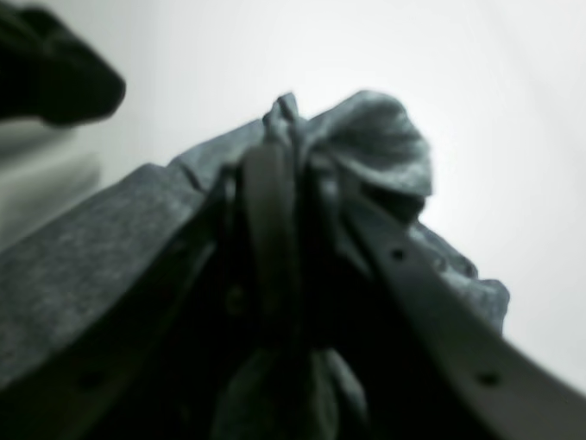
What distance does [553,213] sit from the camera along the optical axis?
26.3 cm

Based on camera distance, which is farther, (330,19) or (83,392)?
(330,19)

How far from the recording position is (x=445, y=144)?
0.906 feet

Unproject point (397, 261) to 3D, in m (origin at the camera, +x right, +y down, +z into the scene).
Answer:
(0.018, 0.007, 0.081)

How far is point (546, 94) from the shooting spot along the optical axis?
298 mm

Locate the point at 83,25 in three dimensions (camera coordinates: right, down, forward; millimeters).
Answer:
(-130, -121, 292)

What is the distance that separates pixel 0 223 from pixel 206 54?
0.150 m

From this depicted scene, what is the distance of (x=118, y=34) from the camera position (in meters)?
0.291

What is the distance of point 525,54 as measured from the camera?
311 millimetres

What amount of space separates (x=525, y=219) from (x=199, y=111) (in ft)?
0.631

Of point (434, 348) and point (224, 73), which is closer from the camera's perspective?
point (434, 348)

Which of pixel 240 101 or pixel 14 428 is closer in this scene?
pixel 14 428

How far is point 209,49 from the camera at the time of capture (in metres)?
0.292

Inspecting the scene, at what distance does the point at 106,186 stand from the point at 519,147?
236 millimetres

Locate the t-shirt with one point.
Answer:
(76, 268)

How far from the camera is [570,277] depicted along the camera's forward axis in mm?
249

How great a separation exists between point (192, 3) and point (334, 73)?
10.6 centimetres

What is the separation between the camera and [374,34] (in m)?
0.308
